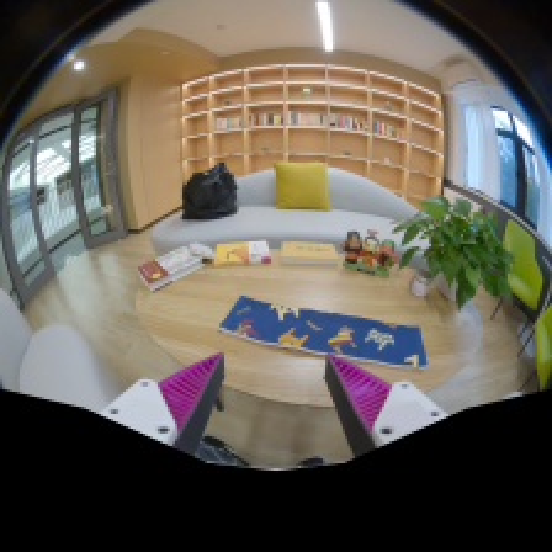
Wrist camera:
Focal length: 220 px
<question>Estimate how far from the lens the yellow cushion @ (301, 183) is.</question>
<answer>147 centimeters</answer>
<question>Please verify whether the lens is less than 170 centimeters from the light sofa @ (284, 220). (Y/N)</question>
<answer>Y</answer>
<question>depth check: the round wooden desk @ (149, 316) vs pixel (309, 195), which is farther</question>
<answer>pixel (309, 195)</answer>
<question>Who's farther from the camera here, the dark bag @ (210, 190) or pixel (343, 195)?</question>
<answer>pixel (343, 195)</answer>
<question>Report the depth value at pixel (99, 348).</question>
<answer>85 centimeters</answer>
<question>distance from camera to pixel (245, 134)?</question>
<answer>247 centimeters</answer>
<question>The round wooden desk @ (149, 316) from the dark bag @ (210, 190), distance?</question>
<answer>94 centimeters</answer>
